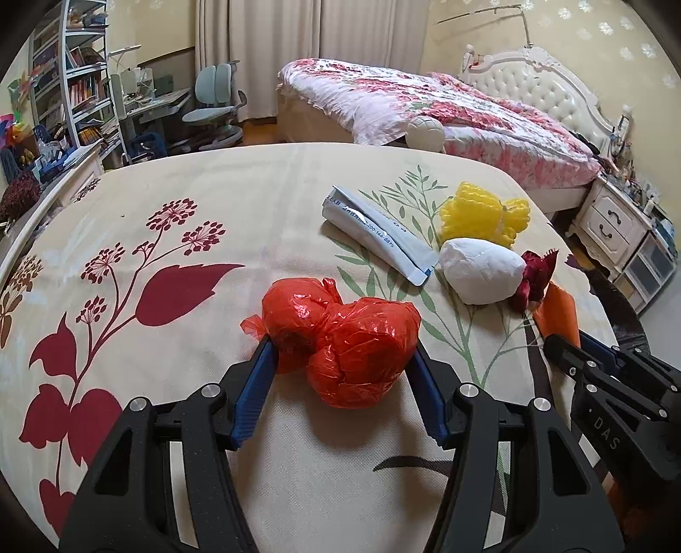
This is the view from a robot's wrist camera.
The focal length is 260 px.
What distance is the floral tablecloth seen at (170, 238) from the camera at?
19.1 centimeters.
Estimate the distance from the camera to the crumpled red plastic bag seen at (340, 339).
9.3 centimeters.
What's the camera's distance to pixel (141, 190)?
25.1 centimeters.
Pixel (172, 320) — depth?
13.9 centimeters.
Is pixel (265, 285) or is pixel (432, 63) the farther one from the camera?
Pixel (432, 63).
